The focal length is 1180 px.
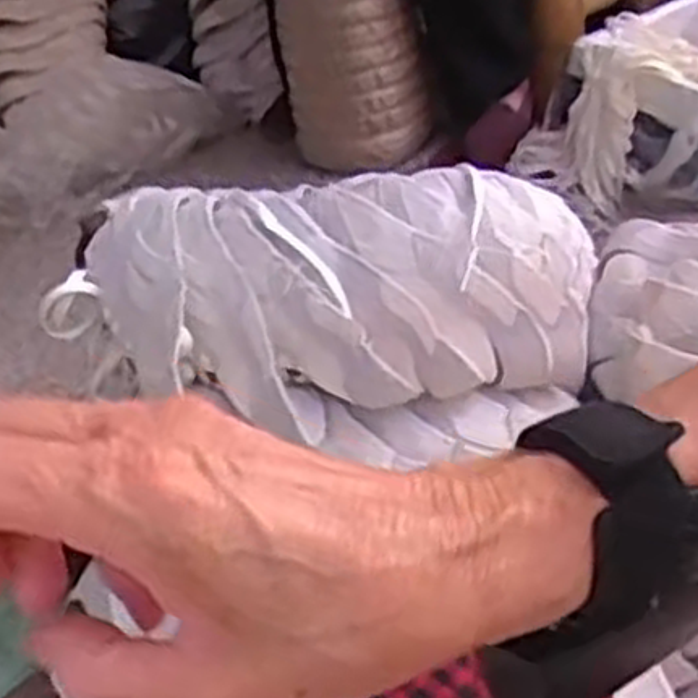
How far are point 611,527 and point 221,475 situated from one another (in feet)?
0.32

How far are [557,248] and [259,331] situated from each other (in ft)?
0.80

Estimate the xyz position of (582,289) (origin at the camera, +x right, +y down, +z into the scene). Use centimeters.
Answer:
(17.5, -4.5, 87.3)

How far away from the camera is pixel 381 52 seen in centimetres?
156.4

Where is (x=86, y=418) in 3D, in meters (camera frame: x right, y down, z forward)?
(-0.063, 0.017, 0.290)

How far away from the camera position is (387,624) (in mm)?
279

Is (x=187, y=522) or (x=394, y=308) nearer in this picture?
(x=187, y=522)

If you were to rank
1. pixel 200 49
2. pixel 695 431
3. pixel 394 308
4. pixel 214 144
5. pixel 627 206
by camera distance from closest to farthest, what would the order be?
pixel 695 431 < pixel 394 308 < pixel 627 206 < pixel 214 144 < pixel 200 49

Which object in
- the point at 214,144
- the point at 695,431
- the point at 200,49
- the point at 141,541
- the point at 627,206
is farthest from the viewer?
the point at 200,49

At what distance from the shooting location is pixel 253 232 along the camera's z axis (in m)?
0.78

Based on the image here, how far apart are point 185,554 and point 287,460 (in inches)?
1.41

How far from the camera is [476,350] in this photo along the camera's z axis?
0.78 meters

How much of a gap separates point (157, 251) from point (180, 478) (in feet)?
1.73

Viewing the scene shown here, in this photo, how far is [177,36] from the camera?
1863mm

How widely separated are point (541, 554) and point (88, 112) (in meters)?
1.46

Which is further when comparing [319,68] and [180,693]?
[319,68]

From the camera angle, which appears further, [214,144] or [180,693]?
[214,144]

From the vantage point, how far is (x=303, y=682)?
28.0cm

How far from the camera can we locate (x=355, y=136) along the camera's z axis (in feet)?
5.40

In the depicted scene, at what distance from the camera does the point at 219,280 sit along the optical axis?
767 mm

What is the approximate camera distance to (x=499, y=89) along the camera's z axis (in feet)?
5.51

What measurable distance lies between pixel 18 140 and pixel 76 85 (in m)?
0.12

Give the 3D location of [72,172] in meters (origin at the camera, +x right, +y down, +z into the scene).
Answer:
(-0.377, -0.241, 1.628)
